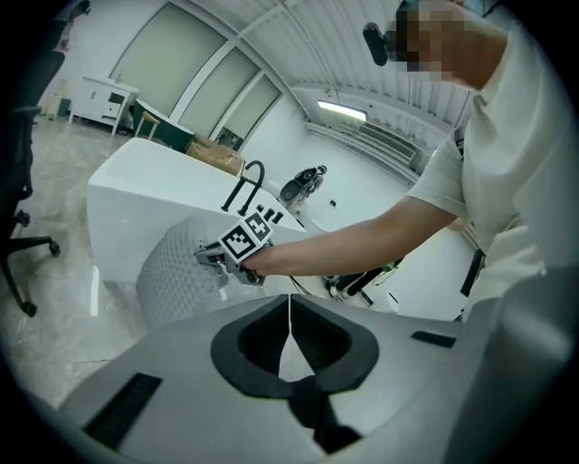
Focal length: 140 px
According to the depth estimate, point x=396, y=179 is 2.5 m from the camera.
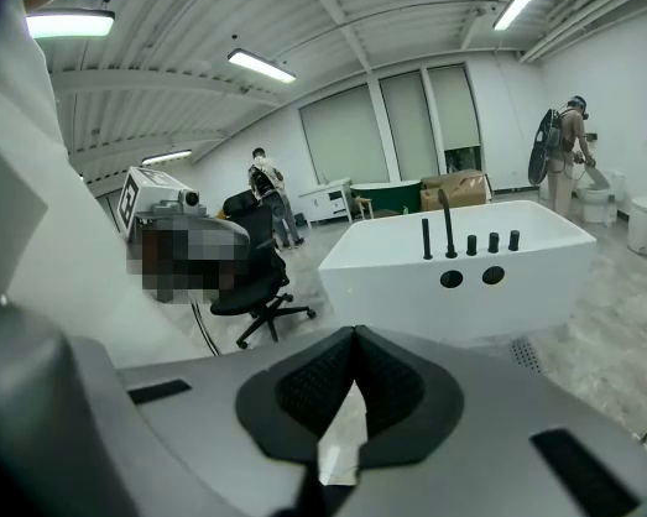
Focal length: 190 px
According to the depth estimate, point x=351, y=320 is 1.2 m from the camera.
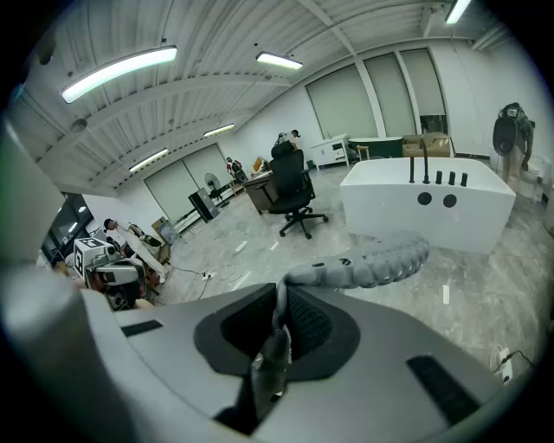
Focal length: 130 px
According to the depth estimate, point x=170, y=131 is 2.4 m from the camera.
